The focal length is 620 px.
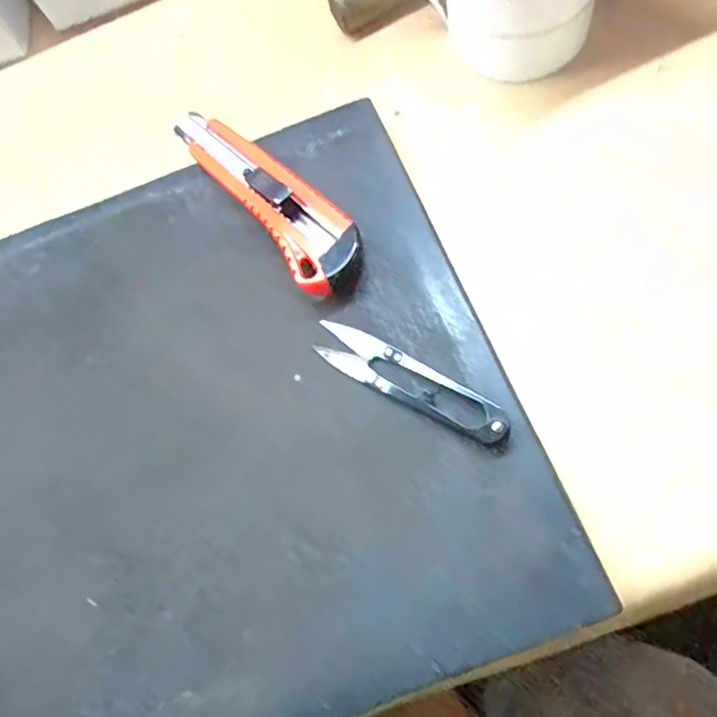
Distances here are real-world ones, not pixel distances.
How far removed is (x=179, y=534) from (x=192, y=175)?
19.7 cm

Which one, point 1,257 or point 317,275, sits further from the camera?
point 1,257

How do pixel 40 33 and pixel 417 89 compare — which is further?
pixel 40 33

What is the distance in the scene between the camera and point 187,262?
0.36 metres

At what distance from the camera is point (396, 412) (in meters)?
0.28

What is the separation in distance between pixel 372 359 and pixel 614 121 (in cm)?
20.5

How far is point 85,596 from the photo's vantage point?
279 millimetres

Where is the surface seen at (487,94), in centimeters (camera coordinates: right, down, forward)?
(7.9, -16.2, 37.9)

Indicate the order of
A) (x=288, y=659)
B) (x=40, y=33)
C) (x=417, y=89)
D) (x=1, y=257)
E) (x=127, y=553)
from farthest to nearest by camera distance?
(x=40, y=33), (x=417, y=89), (x=1, y=257), (x=127, y=553), (x=288, y=659)

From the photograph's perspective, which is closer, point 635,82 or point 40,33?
point 635,82

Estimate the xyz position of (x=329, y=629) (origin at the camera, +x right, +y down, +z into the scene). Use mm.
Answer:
(-12, 111, 255)

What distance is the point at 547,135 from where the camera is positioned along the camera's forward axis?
0.36 m

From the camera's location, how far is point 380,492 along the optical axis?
27.0cm

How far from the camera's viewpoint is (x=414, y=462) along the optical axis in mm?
270

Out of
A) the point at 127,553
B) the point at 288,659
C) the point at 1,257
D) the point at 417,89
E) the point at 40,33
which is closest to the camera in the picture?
the point at 288,659

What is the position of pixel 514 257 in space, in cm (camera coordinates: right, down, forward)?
(9.2, -5.9, 36.4)

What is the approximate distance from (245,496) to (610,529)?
22.6 centimetres

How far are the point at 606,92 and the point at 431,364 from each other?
0.680 feet

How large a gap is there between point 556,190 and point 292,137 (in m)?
0.15

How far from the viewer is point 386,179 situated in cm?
33.1

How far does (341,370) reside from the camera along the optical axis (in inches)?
11.39

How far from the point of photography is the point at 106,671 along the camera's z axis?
10.28 inches
